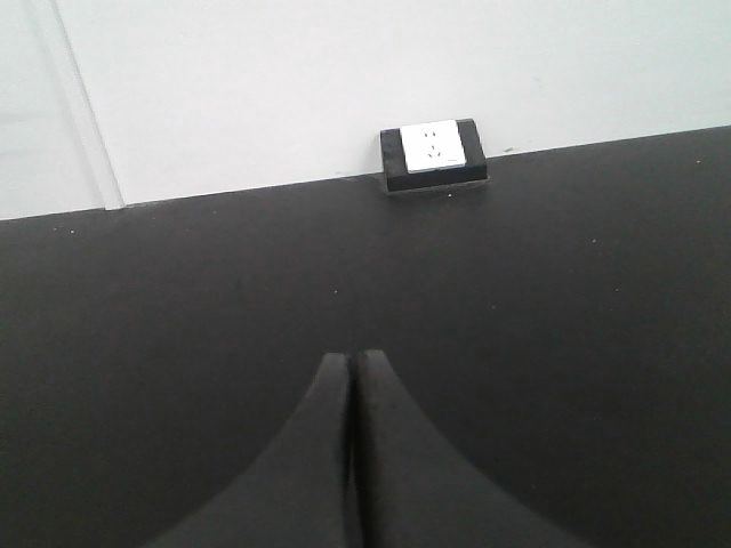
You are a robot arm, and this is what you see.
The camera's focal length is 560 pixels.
[INFO] farther from viewpoint pixel (619,486) vs pixel (104,262): Pixel (104,262).
[INFO] camera range to pixel (322,412): 9.0 centimetres.
[INFO] depth to pixel (27,64): 79.7 centimetres.
[INFO] pixel (330,107) / pixel (500,75) distance: 25.7 centimetres.
[INFO] camera-to-pixel (409,179) distance: 81.2 centimetres.
[INFO] estimated 3D distance, pixel (619,486) to pixel (27,64): 86.7 centimetres.
[INFO] pixel (330,107) camera depth: 85.0 centimetres.
